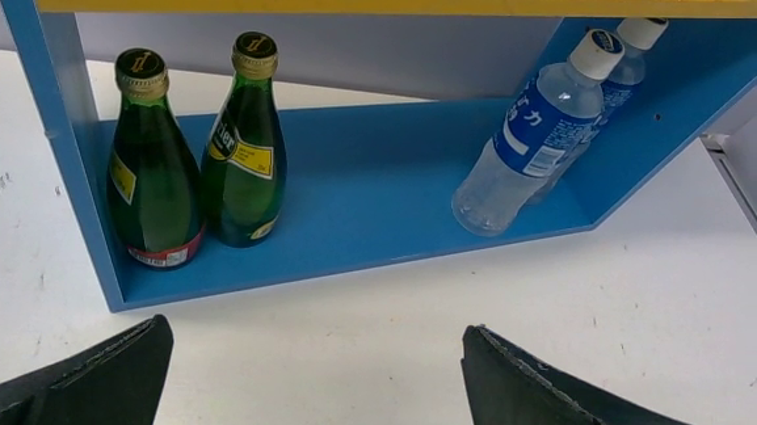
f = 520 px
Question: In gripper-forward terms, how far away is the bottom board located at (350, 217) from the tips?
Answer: 0.282m

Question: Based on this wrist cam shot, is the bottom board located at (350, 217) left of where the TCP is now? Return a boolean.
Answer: False

